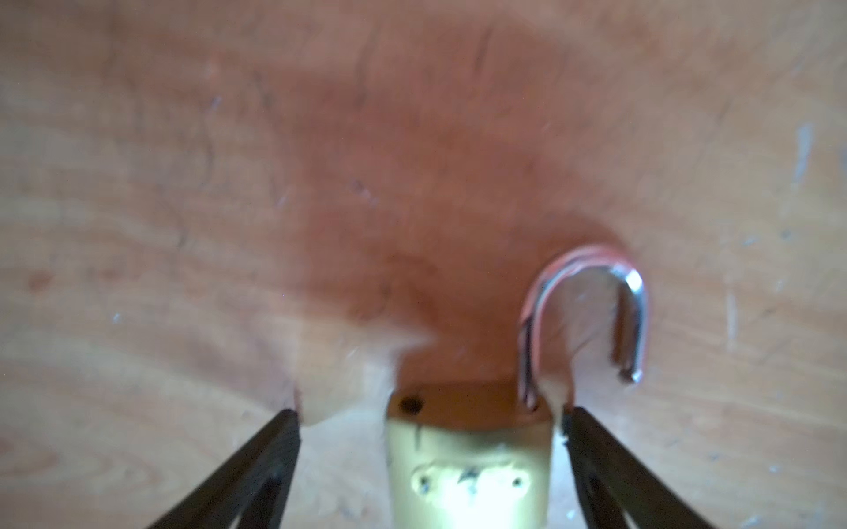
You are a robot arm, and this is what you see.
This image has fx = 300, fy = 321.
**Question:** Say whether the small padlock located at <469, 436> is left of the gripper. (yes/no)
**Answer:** no

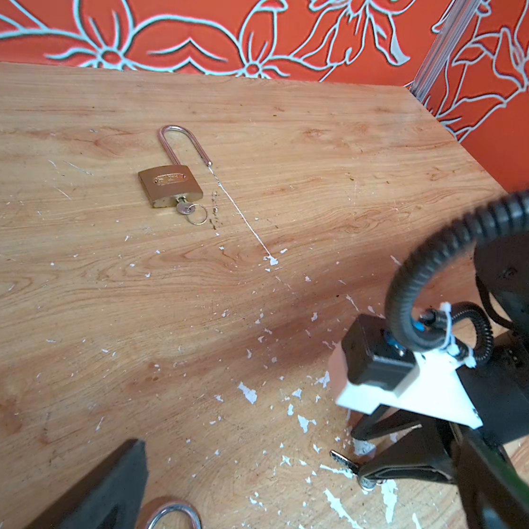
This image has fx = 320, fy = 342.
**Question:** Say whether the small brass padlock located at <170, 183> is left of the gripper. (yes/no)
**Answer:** yes

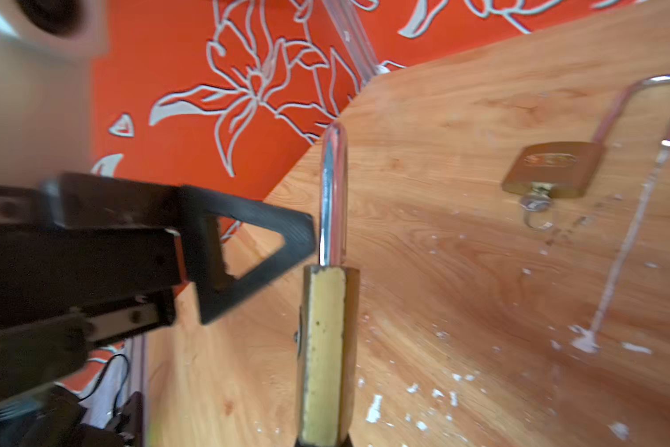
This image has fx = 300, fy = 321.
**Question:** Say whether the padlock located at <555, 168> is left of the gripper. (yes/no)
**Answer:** no

